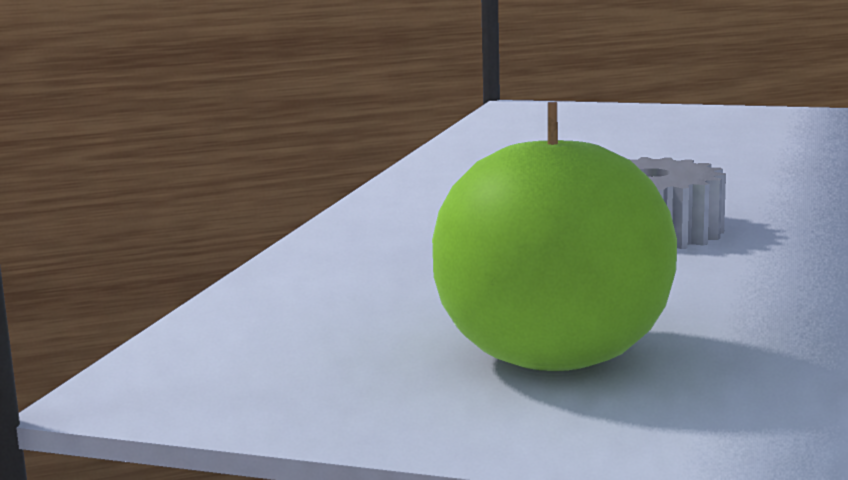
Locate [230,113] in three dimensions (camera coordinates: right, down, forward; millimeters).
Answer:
(-125, -82, 855)

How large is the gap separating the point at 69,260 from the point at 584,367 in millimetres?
580

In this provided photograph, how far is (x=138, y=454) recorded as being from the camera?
299 mm

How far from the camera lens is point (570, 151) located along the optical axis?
31.7 centimetres

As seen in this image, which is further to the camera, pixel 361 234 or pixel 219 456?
pixel 361 234

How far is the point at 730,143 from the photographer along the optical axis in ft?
1.92

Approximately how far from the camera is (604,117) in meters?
0.65

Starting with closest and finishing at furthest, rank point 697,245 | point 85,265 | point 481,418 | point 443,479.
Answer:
point 443,479
point 481,418
point 697,245
point 85,265

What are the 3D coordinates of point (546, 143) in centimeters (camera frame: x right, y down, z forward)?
(3.0, -2.4, 32.4)

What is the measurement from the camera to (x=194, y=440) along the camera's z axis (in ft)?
0.98

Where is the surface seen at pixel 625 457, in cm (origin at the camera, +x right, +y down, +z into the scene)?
(4.3, 4.6, 28.2)

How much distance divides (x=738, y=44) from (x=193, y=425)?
2.393ft

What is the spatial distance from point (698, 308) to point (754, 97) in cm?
63.0

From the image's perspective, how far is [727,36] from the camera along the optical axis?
3.115 feet

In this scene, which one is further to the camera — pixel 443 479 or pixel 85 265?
pixel 85 265

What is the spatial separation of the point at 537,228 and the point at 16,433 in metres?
0.13

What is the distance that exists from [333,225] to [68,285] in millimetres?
428

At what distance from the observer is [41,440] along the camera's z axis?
306 mm

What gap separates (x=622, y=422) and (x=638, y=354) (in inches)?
1.71

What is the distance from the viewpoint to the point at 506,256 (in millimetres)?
304

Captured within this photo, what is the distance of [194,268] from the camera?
873 mm

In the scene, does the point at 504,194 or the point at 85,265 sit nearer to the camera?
the point at 504,194

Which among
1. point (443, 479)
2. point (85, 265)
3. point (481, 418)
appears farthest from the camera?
point (85, 265)
